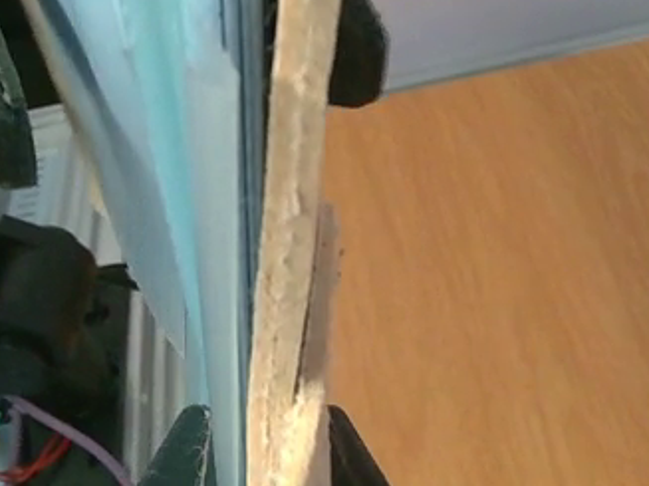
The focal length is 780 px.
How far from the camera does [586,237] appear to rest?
1.830 feet

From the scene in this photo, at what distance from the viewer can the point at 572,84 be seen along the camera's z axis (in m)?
0.649

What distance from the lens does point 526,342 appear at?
517 mm

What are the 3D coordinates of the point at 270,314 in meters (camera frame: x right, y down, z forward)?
(-0.005, 0.007, 0.074)

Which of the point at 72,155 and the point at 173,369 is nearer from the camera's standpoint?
the point at 173,369

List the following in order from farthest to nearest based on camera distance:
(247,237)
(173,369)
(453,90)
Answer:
(453,90), (173,369), (247,237)

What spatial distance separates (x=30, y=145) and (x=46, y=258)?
0.355 m

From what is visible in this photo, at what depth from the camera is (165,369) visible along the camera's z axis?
1.793 feet

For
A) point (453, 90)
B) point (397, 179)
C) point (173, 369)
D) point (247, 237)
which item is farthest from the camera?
point (453, 90)

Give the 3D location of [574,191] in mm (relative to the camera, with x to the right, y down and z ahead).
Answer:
(181, -39, 584)

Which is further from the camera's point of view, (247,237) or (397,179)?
(397,179)

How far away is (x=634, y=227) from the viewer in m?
0.555

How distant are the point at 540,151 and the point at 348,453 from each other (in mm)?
563

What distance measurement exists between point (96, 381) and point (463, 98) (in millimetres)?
374

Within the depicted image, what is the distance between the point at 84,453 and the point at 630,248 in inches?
15.18

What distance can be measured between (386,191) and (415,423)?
0.631 ft

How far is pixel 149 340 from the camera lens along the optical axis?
559 mm

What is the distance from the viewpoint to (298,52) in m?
0.065

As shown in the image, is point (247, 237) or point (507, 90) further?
point (507, 90)

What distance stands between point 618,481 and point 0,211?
52.4 cm

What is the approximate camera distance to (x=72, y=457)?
0.503 metres

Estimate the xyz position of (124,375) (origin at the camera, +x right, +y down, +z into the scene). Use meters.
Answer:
(-0.139, 0.092, 0.541)

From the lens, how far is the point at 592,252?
0.549m
